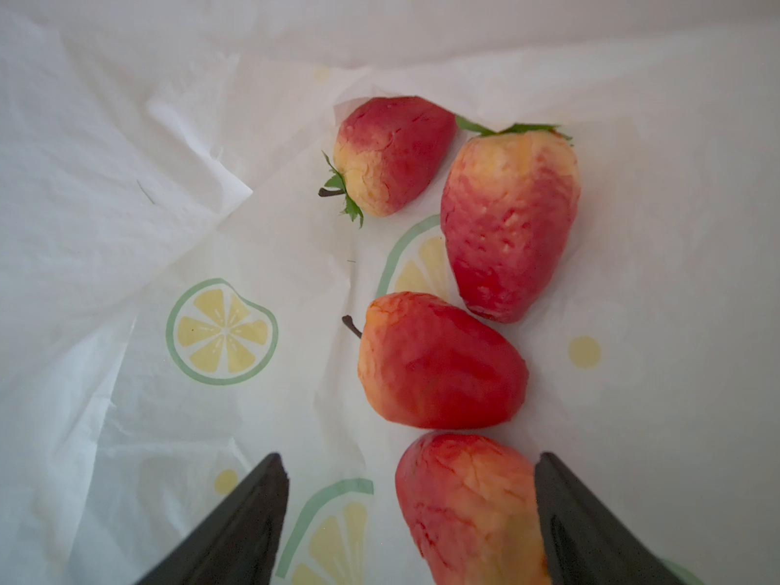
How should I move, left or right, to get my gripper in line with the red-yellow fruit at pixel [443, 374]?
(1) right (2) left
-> 1
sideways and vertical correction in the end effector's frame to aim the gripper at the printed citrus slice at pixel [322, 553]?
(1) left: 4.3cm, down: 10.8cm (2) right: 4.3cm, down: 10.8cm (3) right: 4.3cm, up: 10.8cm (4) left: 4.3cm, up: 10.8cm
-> 1
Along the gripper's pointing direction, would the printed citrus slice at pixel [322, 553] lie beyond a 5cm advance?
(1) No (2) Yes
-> 1
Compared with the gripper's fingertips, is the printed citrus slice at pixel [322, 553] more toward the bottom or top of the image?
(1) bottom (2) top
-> 1
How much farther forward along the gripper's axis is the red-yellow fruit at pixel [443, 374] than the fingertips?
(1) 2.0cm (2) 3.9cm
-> 2
